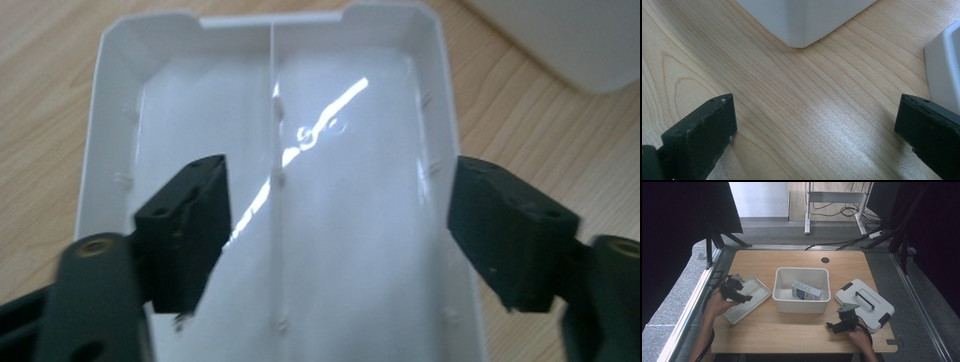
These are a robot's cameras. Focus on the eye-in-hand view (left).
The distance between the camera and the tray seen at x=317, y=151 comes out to 0.180 m.
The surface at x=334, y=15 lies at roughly 0.168 m from the camera.
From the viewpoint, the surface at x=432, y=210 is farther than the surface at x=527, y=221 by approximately 0.102 m.
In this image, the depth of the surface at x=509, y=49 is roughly 0.191 m.
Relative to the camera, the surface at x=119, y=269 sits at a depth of 0.063 m.
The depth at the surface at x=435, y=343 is 0.159 m.
